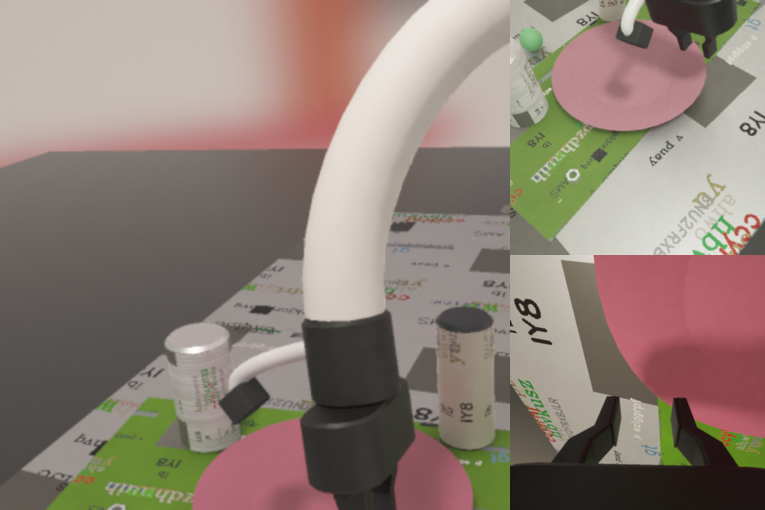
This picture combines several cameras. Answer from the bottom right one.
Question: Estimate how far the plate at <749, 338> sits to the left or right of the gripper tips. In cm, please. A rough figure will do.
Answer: 7 centimetres to the right.

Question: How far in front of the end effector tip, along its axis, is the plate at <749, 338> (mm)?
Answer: 27 millimetres.

